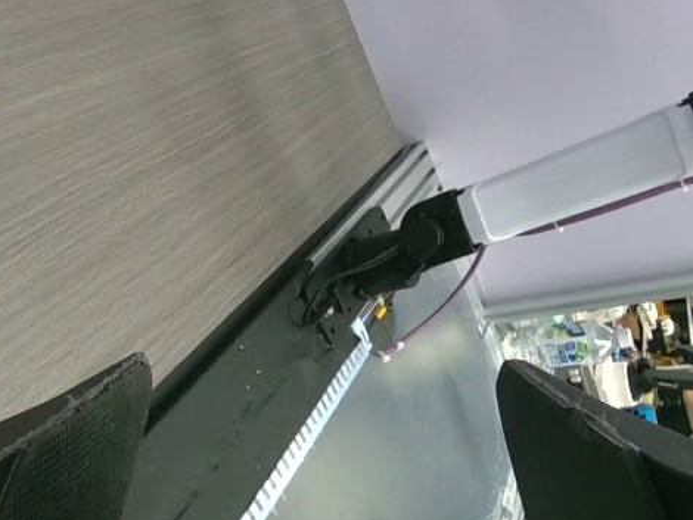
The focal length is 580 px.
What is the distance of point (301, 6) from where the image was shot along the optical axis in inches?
25.63

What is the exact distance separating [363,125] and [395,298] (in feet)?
0.713

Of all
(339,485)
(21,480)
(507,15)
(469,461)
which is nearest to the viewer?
(21,480)

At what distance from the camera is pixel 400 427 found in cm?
65.7

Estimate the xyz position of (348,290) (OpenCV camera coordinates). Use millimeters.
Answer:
(2, 32, 600)

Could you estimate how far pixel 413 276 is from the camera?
1.837ft

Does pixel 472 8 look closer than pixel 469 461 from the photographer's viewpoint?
Yes

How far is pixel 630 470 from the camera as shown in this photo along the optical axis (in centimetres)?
8.2

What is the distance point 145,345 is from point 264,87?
0.952 ft

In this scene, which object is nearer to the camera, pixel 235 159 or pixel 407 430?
pixel 235 159

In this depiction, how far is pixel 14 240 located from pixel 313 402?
0.294m

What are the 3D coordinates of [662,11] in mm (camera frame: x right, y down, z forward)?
(360, -284, 668)

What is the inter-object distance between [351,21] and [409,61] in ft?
0.330

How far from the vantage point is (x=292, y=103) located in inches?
23.68

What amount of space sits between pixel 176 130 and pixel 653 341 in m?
1.399

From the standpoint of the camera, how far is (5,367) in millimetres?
314

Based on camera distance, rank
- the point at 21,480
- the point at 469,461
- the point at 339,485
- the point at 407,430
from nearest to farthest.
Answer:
1. the point at 21,480
2. the point at 339,485
3. the point at 407,430
4. the point at 469,461

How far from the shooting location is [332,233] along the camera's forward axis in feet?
2.022

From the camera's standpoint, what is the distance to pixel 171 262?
429mm

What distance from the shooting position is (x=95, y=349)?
1.188ft

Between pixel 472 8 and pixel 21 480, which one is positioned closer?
pixel 21 480

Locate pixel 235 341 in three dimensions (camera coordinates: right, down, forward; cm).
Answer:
(-9.0, 6.6, 46.6)

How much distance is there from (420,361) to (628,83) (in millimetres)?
430
